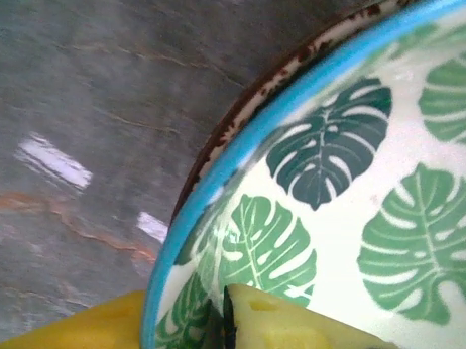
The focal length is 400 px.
To grasp the leaf-patterned bowl located at <397, 220>, the jaws have to slide right.
Along the tool axis, the leaf-patterned bowl located at <397, 220> sits beyond the tool tip by 1.9 centimeters.
